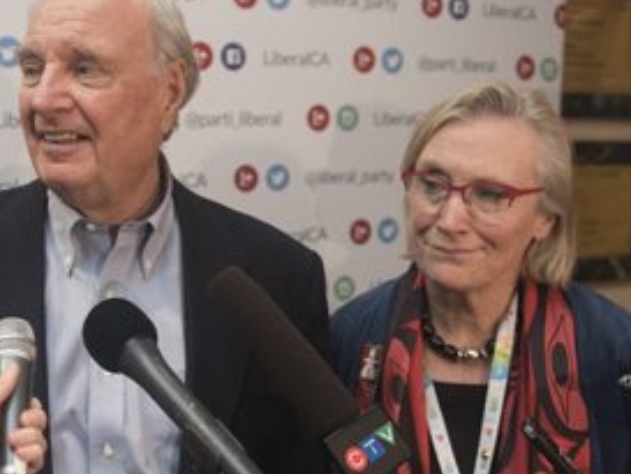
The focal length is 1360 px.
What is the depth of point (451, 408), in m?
1.577
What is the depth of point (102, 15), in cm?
143.7
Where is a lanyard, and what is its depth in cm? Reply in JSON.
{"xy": [486, 433], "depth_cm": 154.1}
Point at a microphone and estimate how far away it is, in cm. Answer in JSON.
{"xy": [359, 449], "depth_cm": 103.3}
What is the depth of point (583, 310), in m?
1.599
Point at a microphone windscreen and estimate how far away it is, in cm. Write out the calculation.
Position in the image: (285, 354)
Edges: (220, 271), (340, 426)
Span in pixels = sqrt((340 - 220)^2 + (426 - 271)^2) = 196 px
Physical span: about 15.9 cm
Depth = focal length * physical span / span in pixels = 1360 * 15.9 / 196 = 110.3 cm
